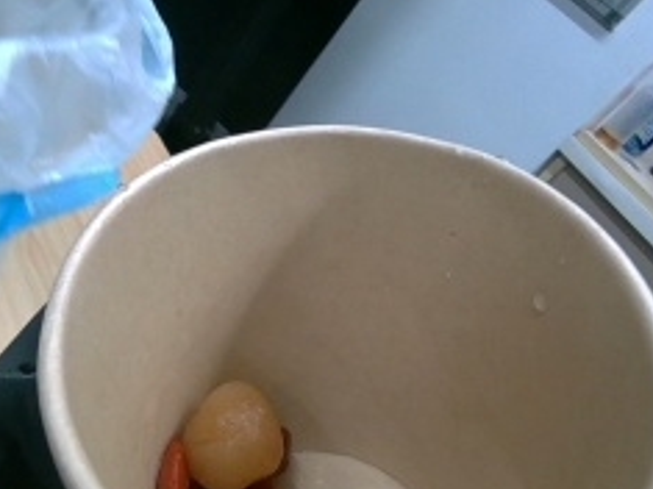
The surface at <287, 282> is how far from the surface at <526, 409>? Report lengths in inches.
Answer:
2.0
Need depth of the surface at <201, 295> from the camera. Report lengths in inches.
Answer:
4.2
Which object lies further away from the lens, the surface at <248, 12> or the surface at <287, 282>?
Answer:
surface at <248, 12>
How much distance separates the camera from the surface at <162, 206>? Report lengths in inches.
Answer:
3.5
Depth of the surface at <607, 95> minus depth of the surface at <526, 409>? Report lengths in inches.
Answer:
48.7
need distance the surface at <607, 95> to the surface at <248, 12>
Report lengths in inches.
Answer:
33.3
